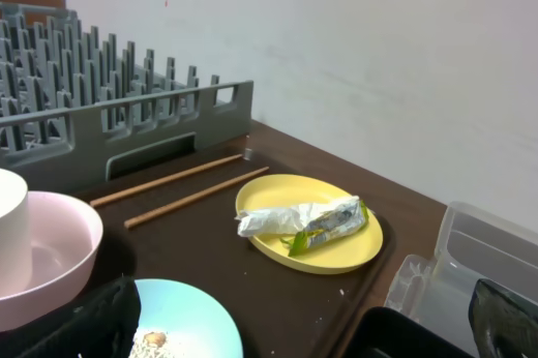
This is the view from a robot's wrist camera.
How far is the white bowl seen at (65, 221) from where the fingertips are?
279 mm
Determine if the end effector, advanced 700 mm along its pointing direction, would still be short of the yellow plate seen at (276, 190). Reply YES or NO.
NO
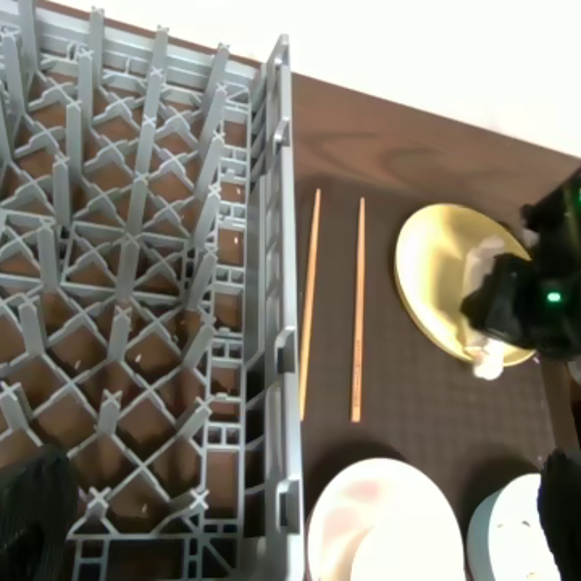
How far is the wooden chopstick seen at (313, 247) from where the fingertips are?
416 mm
